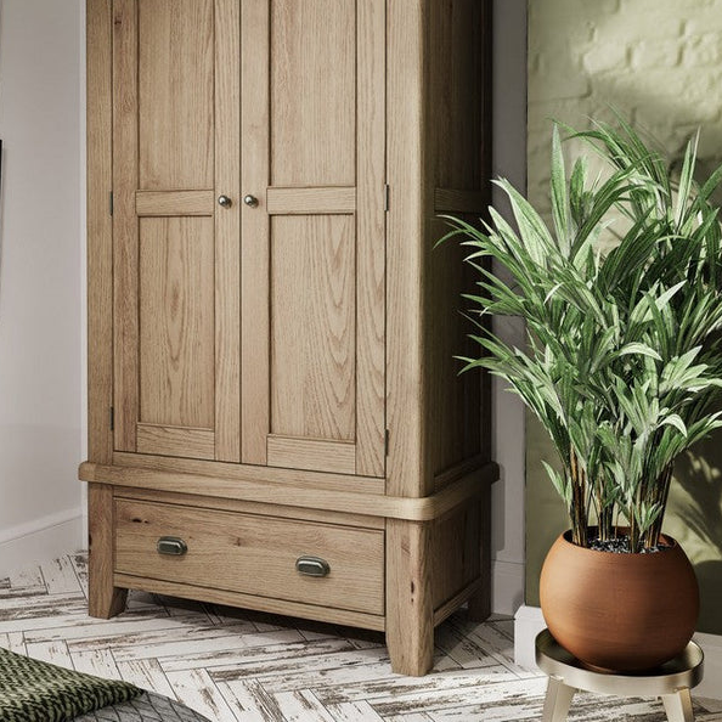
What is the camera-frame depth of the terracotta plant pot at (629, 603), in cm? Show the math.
Edges: (539, 600), (699, 600)
True size across the view ≈ 33.0 cm
Size in the image = 699 − 539 = 160 px
Focal length ≈ 1020 px
Distance from the camera = focal length × true size / size in the image = 1020 × 33.0 / 160 = 210.4 cm
